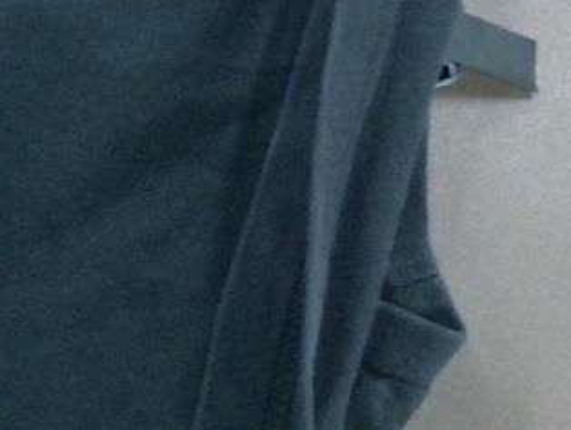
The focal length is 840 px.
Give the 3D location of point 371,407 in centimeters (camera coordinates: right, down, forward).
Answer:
(2.0, 4.4, 19.1)

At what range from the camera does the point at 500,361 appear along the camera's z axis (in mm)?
207

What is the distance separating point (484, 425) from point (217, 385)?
6.7 cm

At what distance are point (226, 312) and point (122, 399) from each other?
3.0 centimetres

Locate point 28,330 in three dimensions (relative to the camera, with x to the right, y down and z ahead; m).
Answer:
(-0.057, 0.026, 0.188)

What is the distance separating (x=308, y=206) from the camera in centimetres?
19.8

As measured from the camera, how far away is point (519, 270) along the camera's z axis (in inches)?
8.43

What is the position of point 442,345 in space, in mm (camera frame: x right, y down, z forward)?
(36, 30, 192)

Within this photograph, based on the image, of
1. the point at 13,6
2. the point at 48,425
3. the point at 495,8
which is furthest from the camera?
the point at 495,8

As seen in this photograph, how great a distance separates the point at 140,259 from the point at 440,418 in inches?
3.21

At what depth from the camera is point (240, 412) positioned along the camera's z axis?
18.7 cm

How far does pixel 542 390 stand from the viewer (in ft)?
0.68

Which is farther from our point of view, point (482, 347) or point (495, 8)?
point (495, 8)

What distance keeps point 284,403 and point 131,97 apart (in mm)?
81

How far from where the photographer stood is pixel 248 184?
0.664 feet

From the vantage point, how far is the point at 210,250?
0.20 m

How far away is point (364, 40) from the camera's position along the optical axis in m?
0.21

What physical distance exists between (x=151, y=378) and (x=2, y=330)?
0.113 ft

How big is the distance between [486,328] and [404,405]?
33 mm

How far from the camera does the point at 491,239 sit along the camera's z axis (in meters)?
0.21

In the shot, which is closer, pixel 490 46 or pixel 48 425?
pixel 48 425

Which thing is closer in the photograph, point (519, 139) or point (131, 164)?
point (131, 164)

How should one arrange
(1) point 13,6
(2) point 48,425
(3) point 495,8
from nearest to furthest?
(2) point 48,425 → (1) point 13,6 → (3) point 495,8
